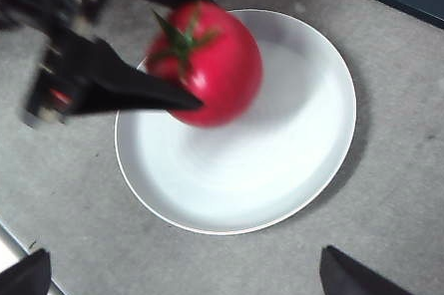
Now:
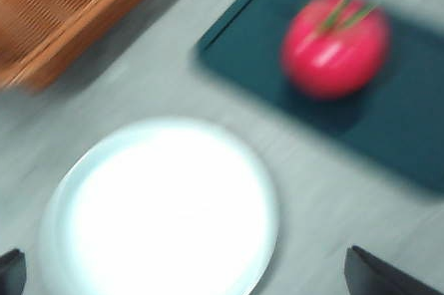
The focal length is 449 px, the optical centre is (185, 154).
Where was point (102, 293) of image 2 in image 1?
[171, 189]
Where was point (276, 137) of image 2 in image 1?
[361, 19]
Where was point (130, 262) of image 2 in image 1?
[199, 159]
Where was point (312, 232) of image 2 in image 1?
[404, 120]
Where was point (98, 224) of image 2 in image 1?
[165, 124]
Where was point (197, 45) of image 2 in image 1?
out of view
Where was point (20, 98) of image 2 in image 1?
hidden
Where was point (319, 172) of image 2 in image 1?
[413, 54]
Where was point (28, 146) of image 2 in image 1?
hidden
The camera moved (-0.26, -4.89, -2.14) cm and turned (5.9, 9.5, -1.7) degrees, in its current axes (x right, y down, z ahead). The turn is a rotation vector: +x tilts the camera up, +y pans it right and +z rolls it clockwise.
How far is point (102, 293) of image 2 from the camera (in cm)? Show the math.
Match in image 1: (171, 189)
Lens distortion: small
Corrected for the turn = (171, 189) rotated by (-5.9, -9.5, 1.7) degrees = (93, 236)
Shift in y = 236 − 293 = -57 px
Pixels from centre = 236 − 154 = 82 px
Depth = (focal length × move down − pixels from centre × move ahead) / shift = (449 × (-4.89) − 82 × (-2.14)) / (-57) = (-2195.61 − (-175.48)) / (-57) = -2020.13 / (-57) = 35.4 cm
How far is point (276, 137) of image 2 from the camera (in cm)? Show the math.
Match in image 1: (361, 19)
Lens distortion: small
Corrected for the turn = (361, 19) rotated by (-5.9, -9.5, 1.7) degrees = (279, 77)
Shift in y = 77 − 137 = -60 px
Pixels from centre = 77 − 154 = -77 px
Depth = (focal length × move down − pixels from centre × move ahead) / shift = (449 × (-4.89) − (-77) × (-2.14)) / (-60) = (-2195.61 − 164.78) / (-60) = -2360.39 / (-60) = 39.3 cm
